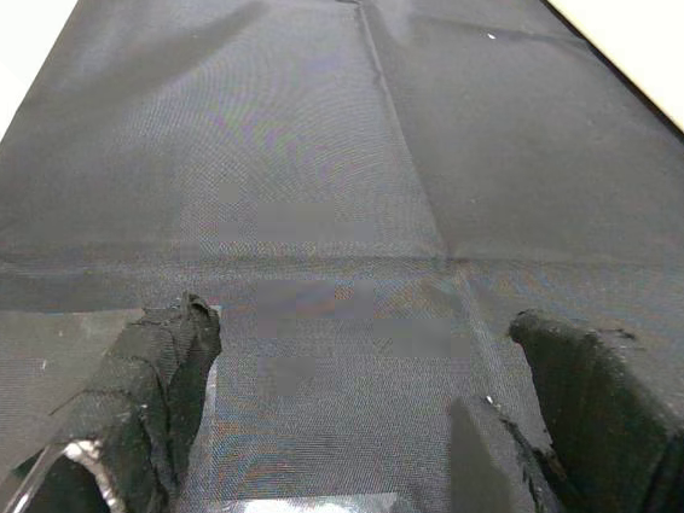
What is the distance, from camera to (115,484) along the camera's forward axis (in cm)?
6.2

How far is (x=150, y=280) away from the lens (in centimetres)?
17.4

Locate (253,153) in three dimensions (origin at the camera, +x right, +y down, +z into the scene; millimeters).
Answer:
(-42, -48, 233)

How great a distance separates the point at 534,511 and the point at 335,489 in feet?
0.194

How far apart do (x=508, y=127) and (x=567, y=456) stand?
234mm

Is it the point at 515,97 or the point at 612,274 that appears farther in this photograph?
the point at 515,97

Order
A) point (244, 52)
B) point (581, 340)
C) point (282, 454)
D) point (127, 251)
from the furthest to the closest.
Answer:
point (244, 52)
point (127, 251)
point (282, 454)
point (581, 340)

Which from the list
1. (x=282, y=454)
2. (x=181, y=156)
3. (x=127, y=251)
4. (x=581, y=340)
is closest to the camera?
(x=581, y=340)

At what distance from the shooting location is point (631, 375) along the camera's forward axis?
0.230 feet

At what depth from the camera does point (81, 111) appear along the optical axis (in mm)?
235

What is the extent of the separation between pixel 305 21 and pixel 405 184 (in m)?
0.171

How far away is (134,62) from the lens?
10.62 inches

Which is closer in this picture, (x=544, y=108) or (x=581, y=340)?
(x=581, y=340)

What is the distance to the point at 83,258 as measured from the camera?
0.574 ft

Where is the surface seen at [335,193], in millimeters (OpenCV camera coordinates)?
(-3, -28, 224)

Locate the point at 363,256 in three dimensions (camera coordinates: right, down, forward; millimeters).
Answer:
(8, 0, 197)

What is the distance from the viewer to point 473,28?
0.369 meters

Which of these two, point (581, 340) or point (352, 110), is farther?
point (352, 110)

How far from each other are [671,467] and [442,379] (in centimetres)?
9.7

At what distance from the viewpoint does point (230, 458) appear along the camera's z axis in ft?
0.420

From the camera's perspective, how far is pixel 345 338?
0.540 ft

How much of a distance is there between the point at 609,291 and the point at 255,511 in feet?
0.535
